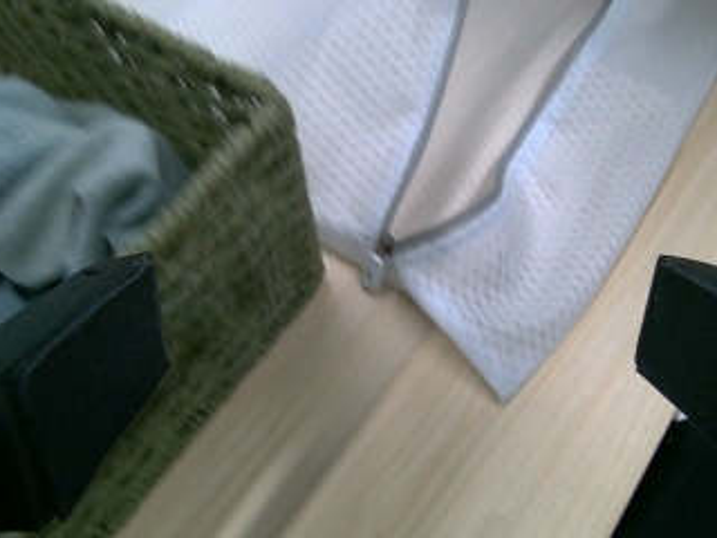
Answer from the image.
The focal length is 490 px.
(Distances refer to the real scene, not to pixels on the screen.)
Any idea how far point 243,388 is from point 249,469? A rough figure will do.
0.04 meters

Along the viewing direction, how far away is point 700,32? A rough figure will do.
0.30 meters

More than 0.1 meters between the camera and point 243,388?
yes

